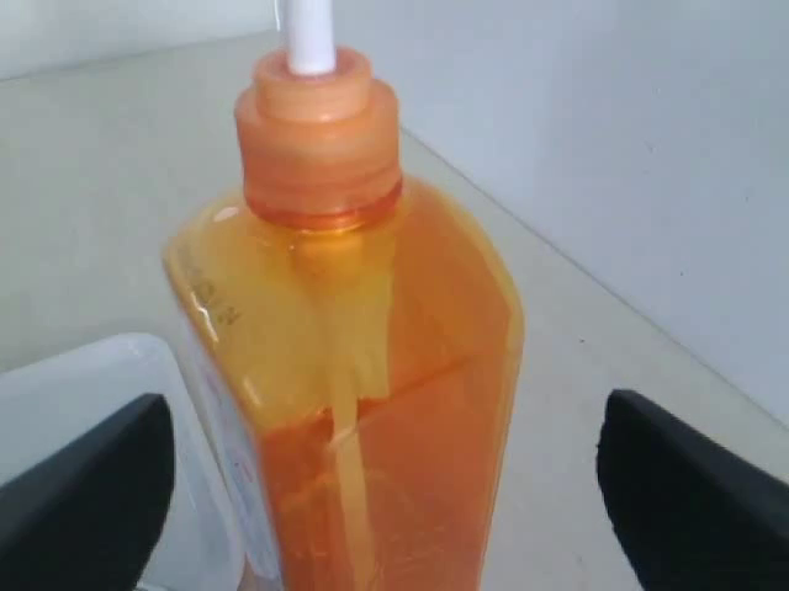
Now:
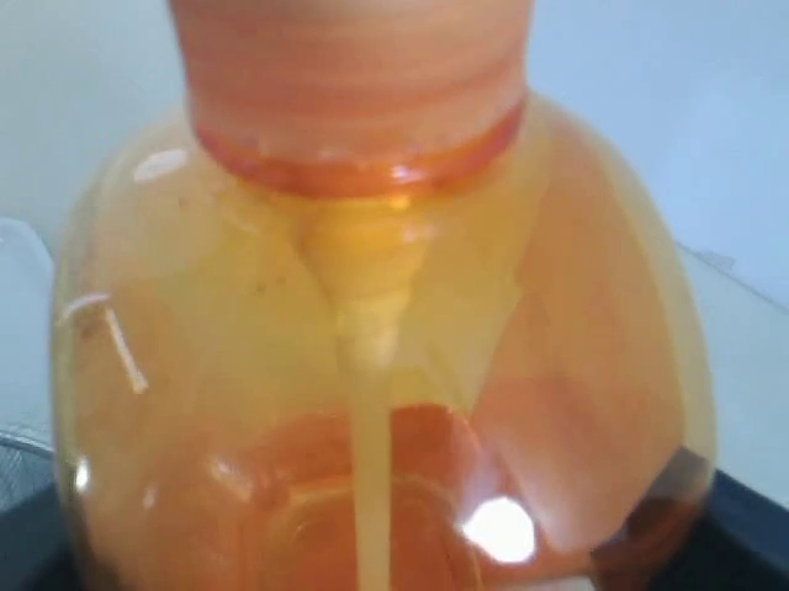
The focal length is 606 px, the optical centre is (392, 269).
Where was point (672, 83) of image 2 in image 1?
out of view
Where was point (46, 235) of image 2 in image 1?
[187, 367]
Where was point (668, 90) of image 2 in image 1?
out of view
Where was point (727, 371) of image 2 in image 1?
out of view
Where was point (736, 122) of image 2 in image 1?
out of view
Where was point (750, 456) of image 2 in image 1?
out of view
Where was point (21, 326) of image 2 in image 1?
hidden
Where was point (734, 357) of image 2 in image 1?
out of view
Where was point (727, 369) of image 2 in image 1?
out of view
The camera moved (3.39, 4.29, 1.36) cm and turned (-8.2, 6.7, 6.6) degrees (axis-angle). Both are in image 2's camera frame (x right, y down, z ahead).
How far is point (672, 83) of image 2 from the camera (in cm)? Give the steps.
Match in image 1: out of view, so can't triangulate
Estimated depth ~ 31.2 cm
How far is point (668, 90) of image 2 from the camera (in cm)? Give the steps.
Match in image 1: out of view, so can't triangulate
Estimated depth ~ 31.6 cm
